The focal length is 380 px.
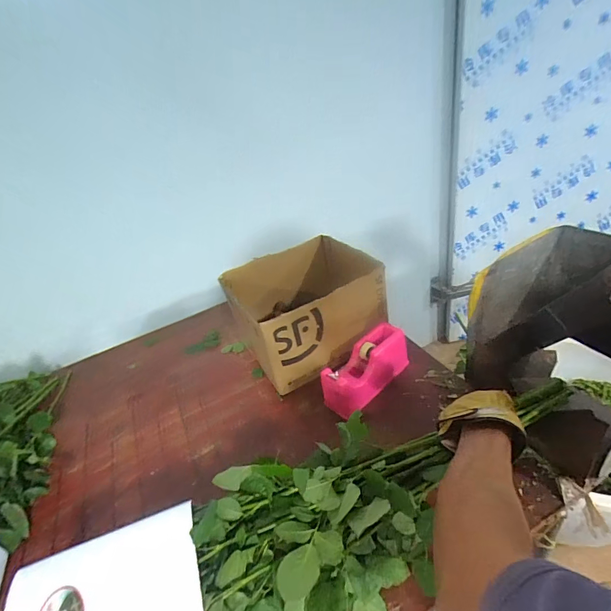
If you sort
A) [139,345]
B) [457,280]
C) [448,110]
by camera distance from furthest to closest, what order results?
[457,280] → [448,110] → [139,345]

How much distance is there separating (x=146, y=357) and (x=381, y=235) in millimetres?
989

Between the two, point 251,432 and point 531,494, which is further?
point 251,432

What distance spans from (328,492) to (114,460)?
49.0 cm

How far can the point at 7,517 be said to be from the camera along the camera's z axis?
625 millimetres

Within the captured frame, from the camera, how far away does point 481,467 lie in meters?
0.376

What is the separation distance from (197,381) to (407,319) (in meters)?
1.168

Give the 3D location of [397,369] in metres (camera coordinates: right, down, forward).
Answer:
(0.193, 0.135, 0.794)

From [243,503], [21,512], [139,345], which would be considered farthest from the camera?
[139,345]

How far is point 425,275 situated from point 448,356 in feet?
1.299

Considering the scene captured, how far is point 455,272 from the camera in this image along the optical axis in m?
1.553

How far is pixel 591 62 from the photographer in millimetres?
1135

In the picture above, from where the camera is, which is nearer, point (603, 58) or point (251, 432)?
point (251, 432)

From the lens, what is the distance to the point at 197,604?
1.449 ft

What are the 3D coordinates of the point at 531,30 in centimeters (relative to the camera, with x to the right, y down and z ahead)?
(66.6, -81.2, 111.5)

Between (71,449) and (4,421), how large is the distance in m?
0.135

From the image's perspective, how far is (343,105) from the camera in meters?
0.901

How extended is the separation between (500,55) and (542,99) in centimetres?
21.0

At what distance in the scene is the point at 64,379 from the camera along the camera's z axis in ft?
3.212

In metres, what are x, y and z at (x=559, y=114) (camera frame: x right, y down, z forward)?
(0.820, -0.615, 1.218)

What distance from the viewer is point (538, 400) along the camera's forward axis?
551 mm

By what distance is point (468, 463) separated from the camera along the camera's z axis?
38.4 centimetres

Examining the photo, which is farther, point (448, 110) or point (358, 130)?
point (448, 110)
